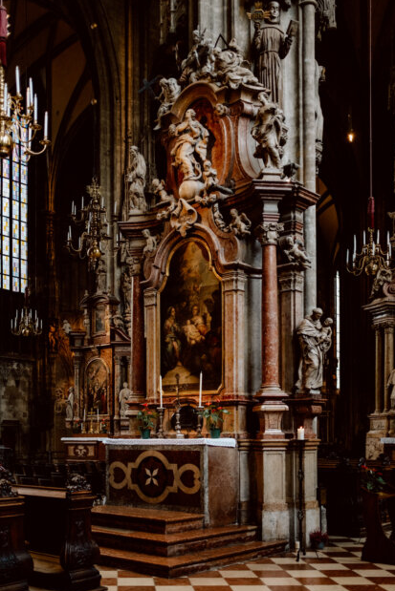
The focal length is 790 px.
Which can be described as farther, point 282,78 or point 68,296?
point 68,296

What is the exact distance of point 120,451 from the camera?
10.1 meters

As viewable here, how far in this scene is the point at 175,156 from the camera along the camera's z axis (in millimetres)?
11237

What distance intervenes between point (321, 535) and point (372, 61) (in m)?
17.9

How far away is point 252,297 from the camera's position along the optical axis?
10.4 m

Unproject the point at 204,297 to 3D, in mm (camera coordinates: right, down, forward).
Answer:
(91, 26, 10688)

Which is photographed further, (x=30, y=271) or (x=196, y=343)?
(x=30, y=271)

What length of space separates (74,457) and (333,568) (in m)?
9.17

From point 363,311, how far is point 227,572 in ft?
58.8

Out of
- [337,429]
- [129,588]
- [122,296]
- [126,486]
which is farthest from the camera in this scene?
[337,429]

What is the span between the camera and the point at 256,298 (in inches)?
412

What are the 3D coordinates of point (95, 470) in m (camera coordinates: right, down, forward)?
(-1.89, 3.24, 14.57)

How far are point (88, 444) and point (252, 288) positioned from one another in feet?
24.1

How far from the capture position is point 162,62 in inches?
626

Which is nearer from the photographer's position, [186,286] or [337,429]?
[186,286]

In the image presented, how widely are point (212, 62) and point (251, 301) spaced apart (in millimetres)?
3372

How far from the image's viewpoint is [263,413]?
974 cm

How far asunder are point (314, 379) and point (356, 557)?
220cm

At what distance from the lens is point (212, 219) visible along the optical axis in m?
10.7

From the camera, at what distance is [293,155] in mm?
11194

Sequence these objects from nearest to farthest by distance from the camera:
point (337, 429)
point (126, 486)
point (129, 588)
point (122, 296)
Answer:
point (129, 588) < point (126, 486) < point (122, 296) < point (337, 429)

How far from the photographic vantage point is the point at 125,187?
60.4ft

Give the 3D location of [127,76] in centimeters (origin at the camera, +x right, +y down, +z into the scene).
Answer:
(-169, -530, 1906)
